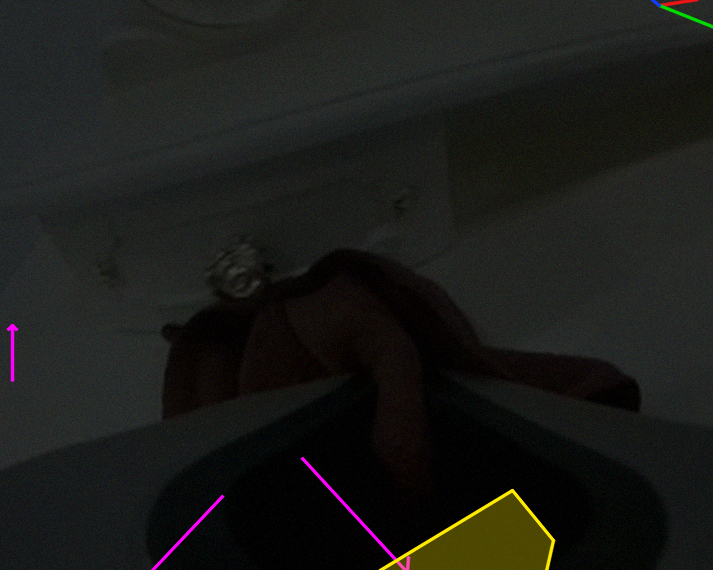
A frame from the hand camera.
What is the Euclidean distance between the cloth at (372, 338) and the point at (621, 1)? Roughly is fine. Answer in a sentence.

It comes to 11 inches.

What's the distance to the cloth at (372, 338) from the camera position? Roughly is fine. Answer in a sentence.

The depth is 5 inches.

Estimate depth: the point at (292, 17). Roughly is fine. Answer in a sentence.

I'd estimate 8 inches.

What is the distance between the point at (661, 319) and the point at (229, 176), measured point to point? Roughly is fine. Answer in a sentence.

It comes to 7 inches.

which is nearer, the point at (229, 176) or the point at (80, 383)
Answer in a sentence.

The point at (229, 176) is in front.

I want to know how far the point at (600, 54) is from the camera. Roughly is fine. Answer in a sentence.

The point at (600, 54) sits about 5 inches away.

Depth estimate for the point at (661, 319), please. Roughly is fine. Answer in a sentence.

The point at (661, 319) sits about 5 inches away.

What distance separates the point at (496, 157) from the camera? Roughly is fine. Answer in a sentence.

It's roughly 9 inches from the lens.

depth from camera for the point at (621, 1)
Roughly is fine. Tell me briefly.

Roughly 8 inches.

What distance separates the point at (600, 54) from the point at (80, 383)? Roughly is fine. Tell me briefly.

Somewhere around 11 inches.

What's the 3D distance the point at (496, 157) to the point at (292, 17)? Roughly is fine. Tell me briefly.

Straight line: 6 inches.

